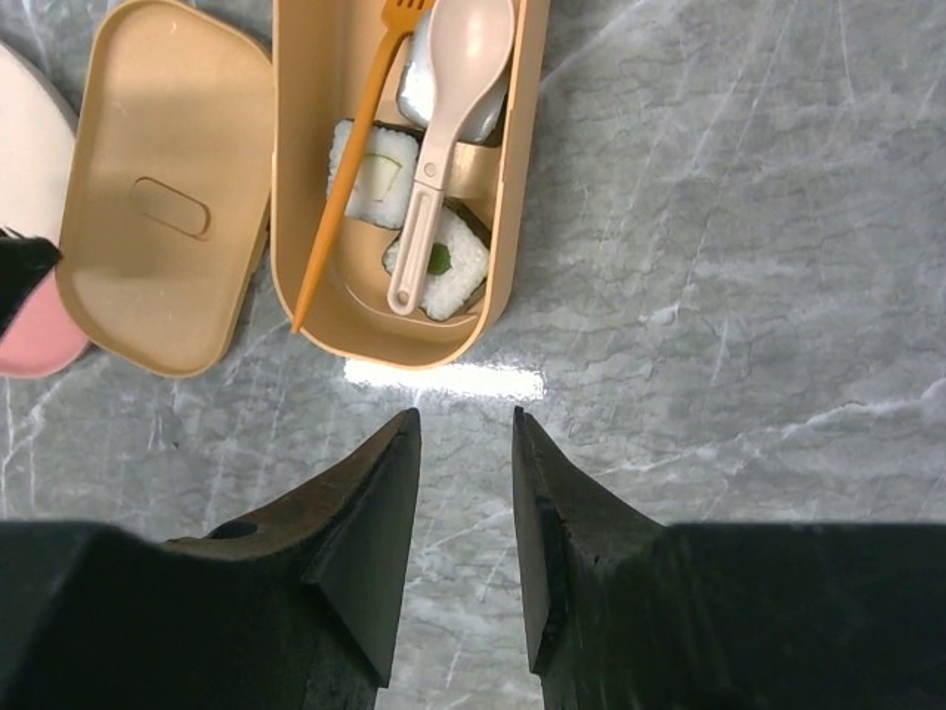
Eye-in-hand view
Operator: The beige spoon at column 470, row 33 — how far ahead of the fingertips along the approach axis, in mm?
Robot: 135
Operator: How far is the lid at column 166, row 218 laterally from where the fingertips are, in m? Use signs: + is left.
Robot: +0.167
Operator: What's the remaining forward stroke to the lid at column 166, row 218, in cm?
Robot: 17.2
